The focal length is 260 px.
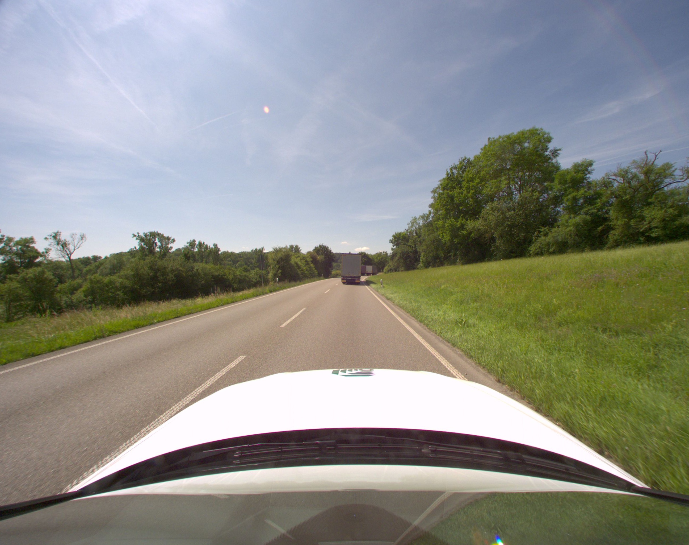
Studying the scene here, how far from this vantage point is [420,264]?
65.5m

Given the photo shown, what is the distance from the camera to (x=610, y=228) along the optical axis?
2345 centimetres

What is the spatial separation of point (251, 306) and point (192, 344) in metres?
6.17

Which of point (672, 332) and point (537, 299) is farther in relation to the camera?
point (537, 299)

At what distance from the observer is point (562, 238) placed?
26415mm

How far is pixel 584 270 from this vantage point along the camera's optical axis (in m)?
10.6

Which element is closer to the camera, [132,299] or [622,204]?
[622,204]

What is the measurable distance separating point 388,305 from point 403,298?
1.24 m

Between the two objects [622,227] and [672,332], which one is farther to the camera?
[622,227]

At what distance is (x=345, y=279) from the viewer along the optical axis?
32.5m

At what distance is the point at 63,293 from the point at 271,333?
38.8 meters

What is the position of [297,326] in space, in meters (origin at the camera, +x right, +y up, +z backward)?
(-1.47, -1.56, -7.29)

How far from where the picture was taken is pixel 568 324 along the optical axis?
6.15m

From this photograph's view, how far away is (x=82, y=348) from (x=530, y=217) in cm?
3762

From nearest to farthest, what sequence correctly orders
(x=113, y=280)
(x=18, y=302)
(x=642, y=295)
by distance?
1. (x=642, y=295)
2. (x=18, y=302)
3. (x=113, y=280)

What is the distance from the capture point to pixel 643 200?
67.7ft

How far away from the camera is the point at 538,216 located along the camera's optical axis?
3463 cm

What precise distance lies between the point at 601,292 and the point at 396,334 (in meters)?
6.02

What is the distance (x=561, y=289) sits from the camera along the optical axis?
28.2ft

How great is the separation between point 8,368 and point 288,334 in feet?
15.4

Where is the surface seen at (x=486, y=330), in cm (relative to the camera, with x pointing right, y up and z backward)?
(312, -133, -585)

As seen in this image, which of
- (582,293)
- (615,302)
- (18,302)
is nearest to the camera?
(615,302)

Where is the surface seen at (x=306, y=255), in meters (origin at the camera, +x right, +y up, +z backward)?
(-9.41, 3.38, -56.16)
